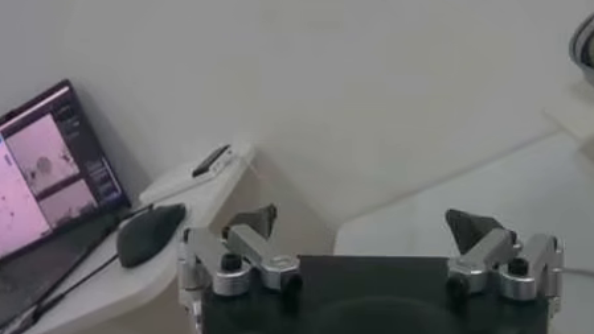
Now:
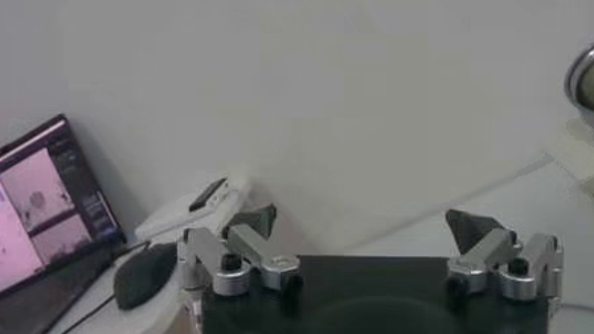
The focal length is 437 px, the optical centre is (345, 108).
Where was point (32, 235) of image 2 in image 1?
[39, 199]
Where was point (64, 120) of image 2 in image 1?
[68, 86]
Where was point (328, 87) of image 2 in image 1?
[331, 55]
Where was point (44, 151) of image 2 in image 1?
[49, 116]
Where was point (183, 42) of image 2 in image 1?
[185, 8]
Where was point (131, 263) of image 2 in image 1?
[134, 225]
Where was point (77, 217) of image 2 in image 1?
[82, 182]
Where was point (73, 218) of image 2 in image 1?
[78, 183]
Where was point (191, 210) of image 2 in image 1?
[194, 175]
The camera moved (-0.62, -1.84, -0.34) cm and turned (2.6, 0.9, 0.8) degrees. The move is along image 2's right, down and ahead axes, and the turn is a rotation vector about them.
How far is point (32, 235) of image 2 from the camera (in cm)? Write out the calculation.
Same point in image 1: (39, 199)
Lens distortion: small
Without the rotation = (39, 199) rotated by (-2.6, -0.9, -0.8) degrees = (27, 225)
Parallax in y = 225 − 235 = -10 px
Pixels from centre = 225 − 108 = 117 px
Depth = (focal length × move down − pixels from centre × move ahead) ÷ parallax = (437 × (-1.84) − 117 × (-0.34)) ÷ (-10) = (-804.08 − (-39.78)) ÷ (-10) = -764.3 ÷ (-10) = 76.4 cm
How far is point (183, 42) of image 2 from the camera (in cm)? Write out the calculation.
Same point in image 1: (185, 8)
Lens distortion: small
Without the rotation = (185, 8) rotated by (-2.6, -0.9, -0.8) degrees = (177, 30)
Parallax in y = 30 − 42 = -12 px
Pixels from centre = 30 − 108 = -78 px
Depth = (focal length × move down − pixels from centre × move ahead) ÷ parallax = (437 × (-1.84) − (-78) × (-0.34)) ÷ (-12) = (-804.08 − 26.52) ÷ (-12) = -830.6 ÷ (-12) = 69.2 cm
